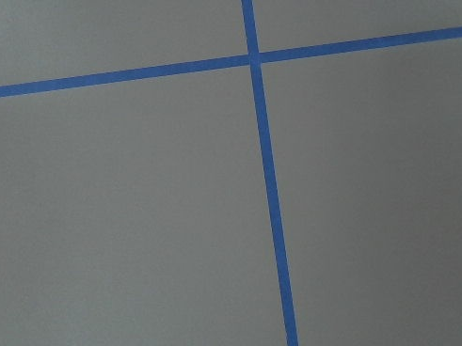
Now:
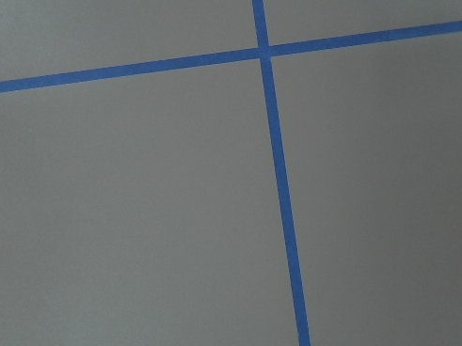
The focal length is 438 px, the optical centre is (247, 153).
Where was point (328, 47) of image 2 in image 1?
[317, 54]
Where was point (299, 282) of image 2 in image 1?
[288, 283]
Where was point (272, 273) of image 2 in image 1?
[261, 274]
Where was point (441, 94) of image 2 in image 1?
[427, 100]
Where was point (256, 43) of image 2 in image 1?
[246, 50]
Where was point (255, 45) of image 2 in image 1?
[245, 52]
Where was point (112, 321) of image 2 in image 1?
[104, 321]
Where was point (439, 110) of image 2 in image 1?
[425, 116]
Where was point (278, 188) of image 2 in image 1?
[268, 191]
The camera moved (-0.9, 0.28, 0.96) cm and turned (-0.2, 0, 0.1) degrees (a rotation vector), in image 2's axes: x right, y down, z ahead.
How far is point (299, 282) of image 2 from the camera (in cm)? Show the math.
In image 1: (288, 283)
Lens distortion: small
Without the rotation = (288, 283) rotated by (0.2, 0, -0.1) degrees = (288, 281)
Shift in x = 288 - 299 = -11 px
Pixels from centre = 288 - 247 = 41 px
Depth = (focal length · move right - pixels from centre · move ahead) / shift = (438 · (-0.9) - 41 · 0.96) / (-11) = (-394.2 - 39.36) / (-11) = -433.56 / (-11) = 39.4 cm
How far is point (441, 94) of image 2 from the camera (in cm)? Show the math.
In image 1: (427, 100)
Lens distortion: small
Without the rotation = (427, 100) rotated by (0.2, 0, -0.1) degrees = (427, 98)
Shift in x = 427 - 441 = -14 px
Pixels from centre = 427 - 247 = 180 px
Depth = (focal length · move right - pixels from centre · move ahead) / shift = (438 · (-0.9) - 180 · 0.96) / (-14) = (-394.2 - 172.8) / (-14) = -567 / (-14) = 40.5 cm
